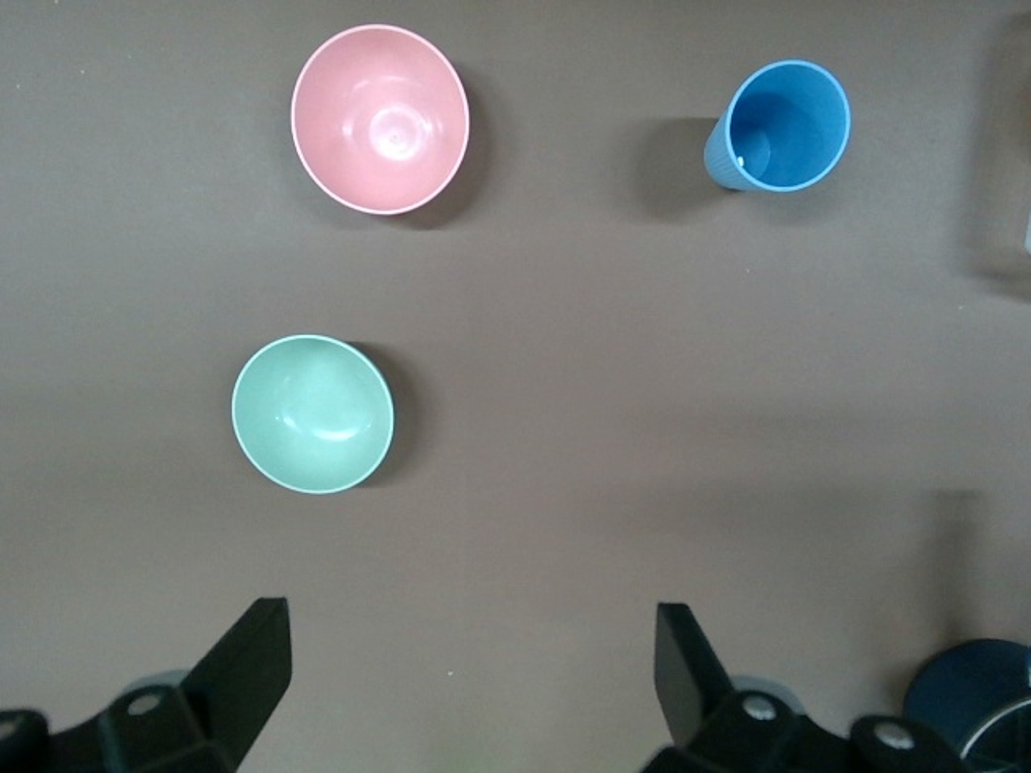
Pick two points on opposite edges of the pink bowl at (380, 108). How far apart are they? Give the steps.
Actual span ≈ 13.4 cm
Edge pixels: (292, 119), (467, 119)
Apparent span = 467 − 292 = 175 px
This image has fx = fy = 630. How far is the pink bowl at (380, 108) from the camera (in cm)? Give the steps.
Distance = focal length × actual span ÷ apparent span = 630 × 13.4 ÷ 175 = 48.2 cm
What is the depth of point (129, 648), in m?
0.619
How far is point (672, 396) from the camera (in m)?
0.557
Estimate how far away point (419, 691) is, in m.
0.619
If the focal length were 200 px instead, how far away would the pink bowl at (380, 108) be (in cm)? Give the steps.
Distance = focal length × actual span ÷ apparent span = 200 × 13.4 ÷ 175 = 15.3 cm
